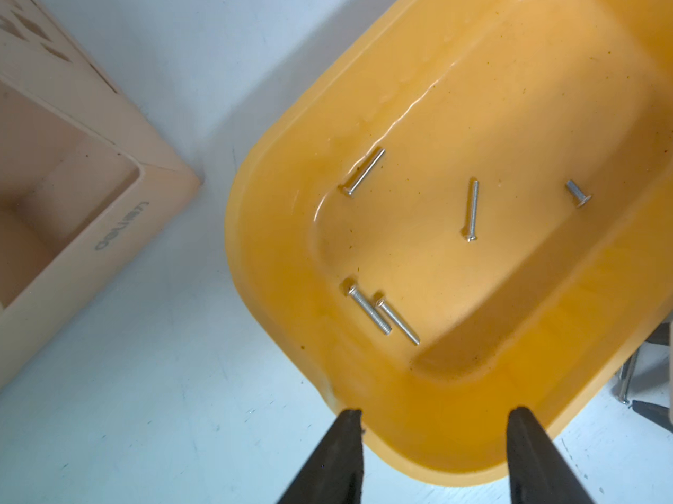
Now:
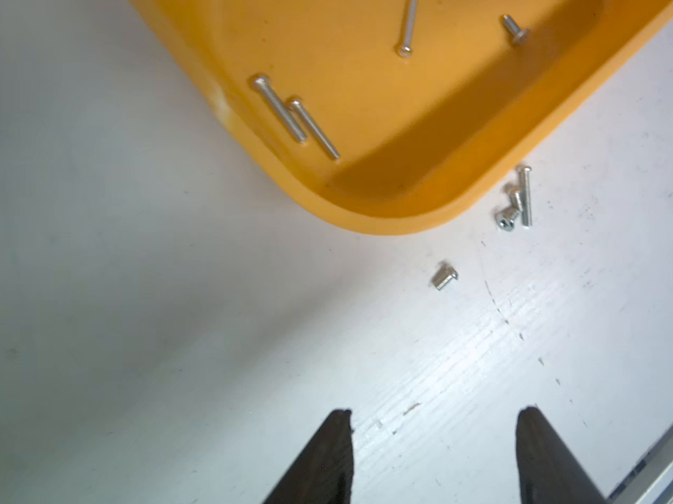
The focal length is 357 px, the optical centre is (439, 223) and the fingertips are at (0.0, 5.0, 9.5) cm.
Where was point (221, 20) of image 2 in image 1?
[316, 239]
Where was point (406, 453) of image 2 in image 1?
out of view
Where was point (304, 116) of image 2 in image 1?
[388, 310]
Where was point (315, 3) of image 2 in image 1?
[389, 206]
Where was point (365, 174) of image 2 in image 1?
[443, 351]
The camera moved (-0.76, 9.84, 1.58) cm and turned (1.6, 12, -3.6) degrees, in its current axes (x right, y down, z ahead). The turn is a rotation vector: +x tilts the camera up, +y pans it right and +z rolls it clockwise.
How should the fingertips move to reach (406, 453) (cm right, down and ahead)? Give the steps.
Match in image 1: out of view, so can't triangulate
Depth by eye ≈ 18.5 cm
Right of the camera ≈ -1.7 cm
Down from the camera ≈ 11.2 cm
From the fingertips = (right, down, depth) − fingertips = (-1.7, 11.2, 18.5) − (0.0, 5.0, 9.5) = (-1.7, 6.2, 9.0) cm
Would closing now pinch that exact spot? no
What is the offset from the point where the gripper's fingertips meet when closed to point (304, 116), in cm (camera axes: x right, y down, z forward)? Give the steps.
Match in image 1: (388, 310)
Lens distortion: small
Without the rotation = (388, 310) rotated by (-1.6, -12, 3.6) degrees = (301, 320)
Disparity in y = 320 − 116 = 204 px
Pixels from centre = 320 − 223 = 97 px
Depth = (focal length × move down − pixels from centre × move ahead) ÷ disparity = (357 × 9.84 − 97 × 1.58) ÷ 204 = (3512.88 − 153.26) ÷ 204 = 3359.62 ÷ 204 = 16.5 cm
Right of the camera ≈ -6.2 cm
Down from the camera ≈ -4.6 cm
From the fingertips = (right, down, depth) − fingertips = (-6.2, -4.6, 16.5) − (0.0, 5.0, 9.5) = (-6.2, -9.6, 7.0) cm
Would closing now pinch that exact spot? no
